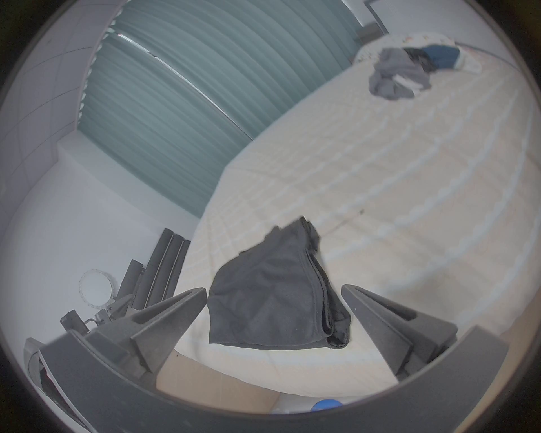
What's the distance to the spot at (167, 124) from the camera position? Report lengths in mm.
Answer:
Around 1295 millimetres.
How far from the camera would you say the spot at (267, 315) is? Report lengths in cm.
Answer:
Around 21.1 centimetres.
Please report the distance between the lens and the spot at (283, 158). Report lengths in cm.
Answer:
Around 53.2 centimetres.
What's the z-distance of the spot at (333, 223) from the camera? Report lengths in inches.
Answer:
Around 9.7 inches.
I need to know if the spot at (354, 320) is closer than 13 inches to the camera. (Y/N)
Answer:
Y.
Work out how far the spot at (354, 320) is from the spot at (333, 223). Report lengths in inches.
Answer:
Around 6.1 inches.
